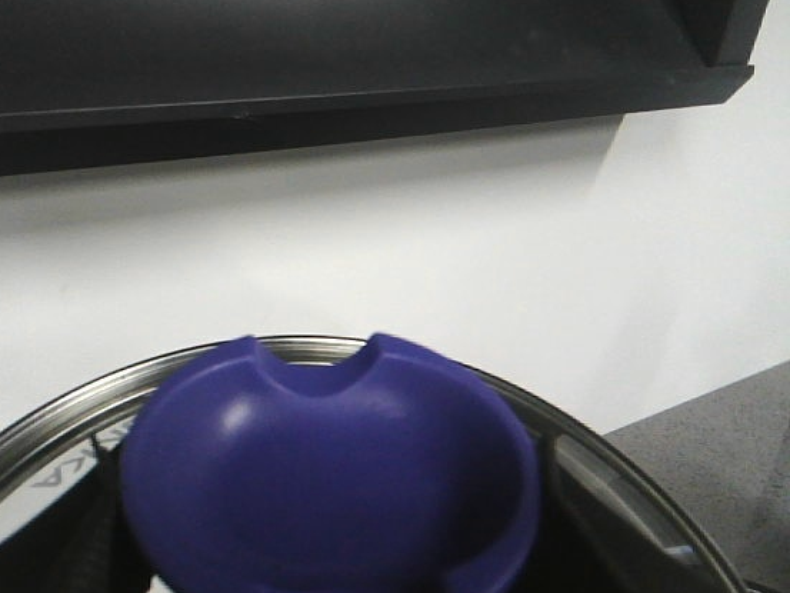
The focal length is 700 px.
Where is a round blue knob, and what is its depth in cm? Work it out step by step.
Location: (347, 506)
Edges: (123, 499), (538, 490)
Size in pixels = sqrt((538 - 123)**2 + (499 - 490)**2) = 415 px
Physical size ~ 6.0 cm
Depth = focal length * physical size / size in pixels = 700 * 6.0 / 415 = 10.1 cm
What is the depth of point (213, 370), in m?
0.120
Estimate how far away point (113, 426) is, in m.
0.170
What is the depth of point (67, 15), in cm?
24.7
